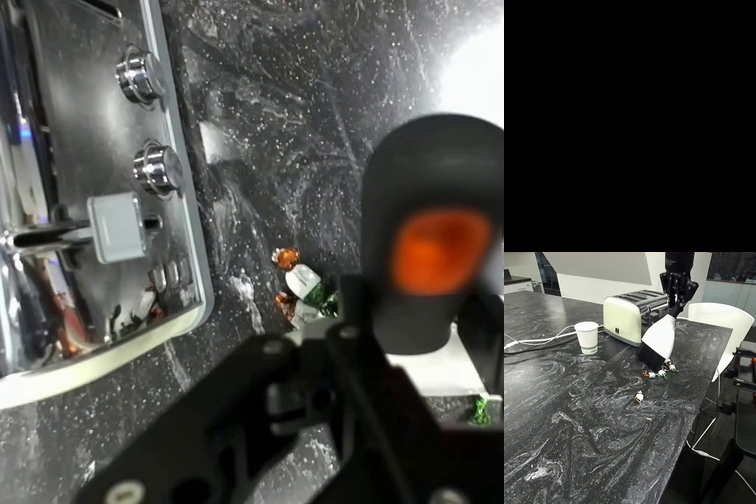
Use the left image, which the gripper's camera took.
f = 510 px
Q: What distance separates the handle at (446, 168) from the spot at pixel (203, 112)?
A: 29.0 centimeters
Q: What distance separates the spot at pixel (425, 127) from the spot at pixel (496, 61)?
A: 26.1 centimeters
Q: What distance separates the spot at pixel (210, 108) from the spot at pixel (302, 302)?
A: 15.3 centimeters
